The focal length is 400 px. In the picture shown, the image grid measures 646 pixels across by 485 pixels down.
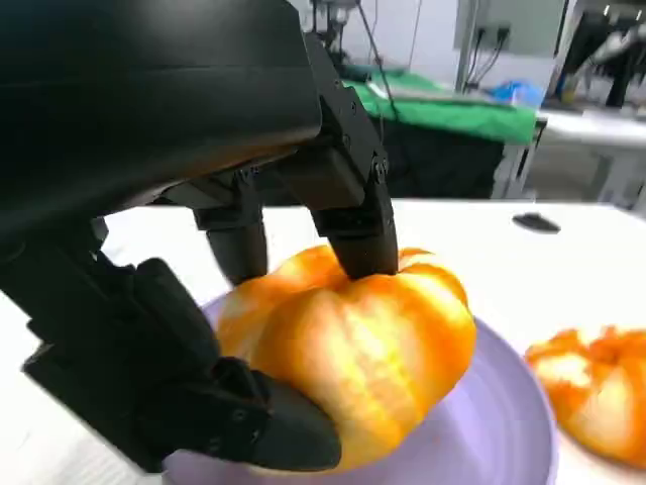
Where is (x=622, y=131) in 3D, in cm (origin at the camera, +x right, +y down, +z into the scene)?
(75.5, -28.9, 100.9)

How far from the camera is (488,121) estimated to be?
0.821m

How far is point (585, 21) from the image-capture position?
2.204 meters

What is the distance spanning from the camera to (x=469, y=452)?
199mm

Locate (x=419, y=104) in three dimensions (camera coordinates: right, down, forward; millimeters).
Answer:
(187, -288, 815)

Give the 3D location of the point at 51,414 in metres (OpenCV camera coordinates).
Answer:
(-0.141, 0.087, 0.200)

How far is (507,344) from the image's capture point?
0.815 ft

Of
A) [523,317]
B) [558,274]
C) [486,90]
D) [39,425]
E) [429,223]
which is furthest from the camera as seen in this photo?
[486,90]

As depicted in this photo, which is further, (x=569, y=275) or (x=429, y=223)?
(x=429, y=223)

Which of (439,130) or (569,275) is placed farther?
(439,130)

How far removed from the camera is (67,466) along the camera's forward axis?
0.177 meters

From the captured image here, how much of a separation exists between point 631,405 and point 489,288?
0.177 meters

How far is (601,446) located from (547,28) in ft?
4.087

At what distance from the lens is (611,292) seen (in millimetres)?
383

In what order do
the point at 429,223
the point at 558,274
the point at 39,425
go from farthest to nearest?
1. the point at 429,223
2. the point at 558,274
3. the point at 39,425

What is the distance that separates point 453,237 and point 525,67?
6.033 ft

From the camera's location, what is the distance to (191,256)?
36.9cm

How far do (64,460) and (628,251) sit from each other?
58.6 cm

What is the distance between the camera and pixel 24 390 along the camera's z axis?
0.695ft

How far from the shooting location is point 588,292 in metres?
0.378

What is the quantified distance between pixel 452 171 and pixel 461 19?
2.903 feet

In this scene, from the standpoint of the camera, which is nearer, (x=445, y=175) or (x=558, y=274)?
(x=558, y=274)

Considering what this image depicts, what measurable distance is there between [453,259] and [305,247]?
0.155m
